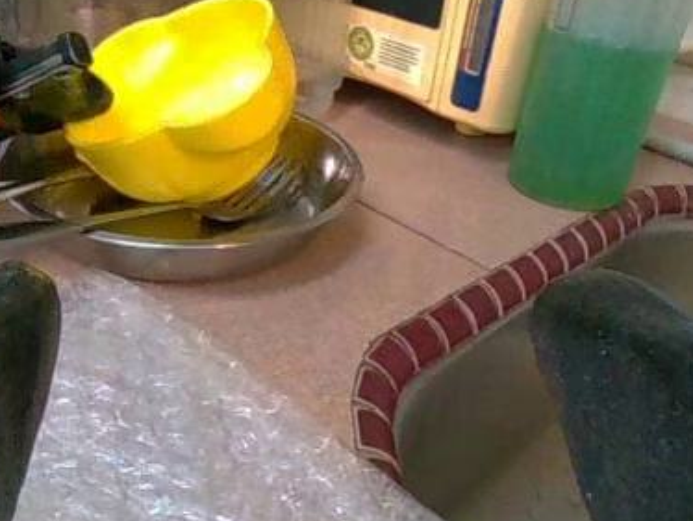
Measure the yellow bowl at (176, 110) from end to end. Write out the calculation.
Real size ≈ 9.2 cm
Edges: (71, 146), (294, 71)
Size in the image = √((294 - 71)² + (146 - 71)²) = 235 px
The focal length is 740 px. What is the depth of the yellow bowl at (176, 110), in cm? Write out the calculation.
Distance from the camera = focal length × real size / size in the image = 740 × 9.2 / 235 = 29.0 cm
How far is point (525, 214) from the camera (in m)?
0.364
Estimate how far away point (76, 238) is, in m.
0.281
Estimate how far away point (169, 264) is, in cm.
27.7
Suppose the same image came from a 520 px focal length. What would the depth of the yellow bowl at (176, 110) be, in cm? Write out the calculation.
Distance from the camera = focal length × real size / size in the image = 520 × 9.2 / 235 = 20.4 cm
